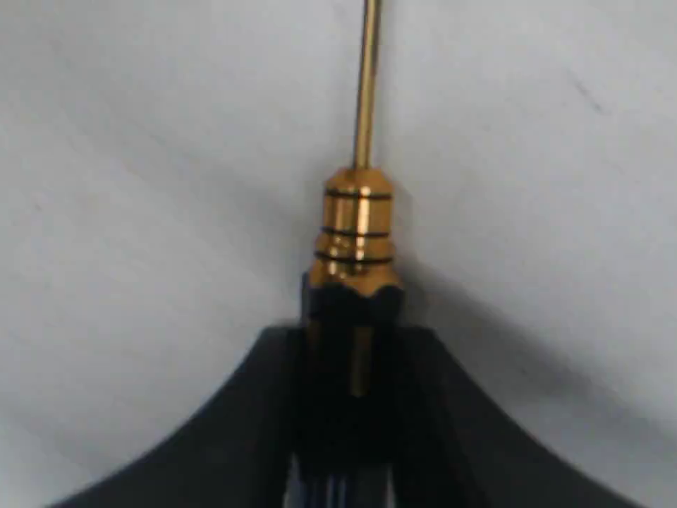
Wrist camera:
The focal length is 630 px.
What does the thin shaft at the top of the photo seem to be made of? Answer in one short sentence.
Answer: It seems to be made of shiny metal.
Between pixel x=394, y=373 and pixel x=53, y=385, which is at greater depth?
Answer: pixel x=53, y=385
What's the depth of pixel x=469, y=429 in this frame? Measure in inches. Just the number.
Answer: 3.2
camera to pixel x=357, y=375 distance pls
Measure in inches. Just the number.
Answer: 4.1
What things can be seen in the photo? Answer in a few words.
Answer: A screwdriver-like tool, dark gripper fingers, a pale surface
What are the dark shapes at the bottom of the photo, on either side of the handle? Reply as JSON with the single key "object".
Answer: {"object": "gripper fingers"}
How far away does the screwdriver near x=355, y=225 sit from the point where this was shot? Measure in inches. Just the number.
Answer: 4.0
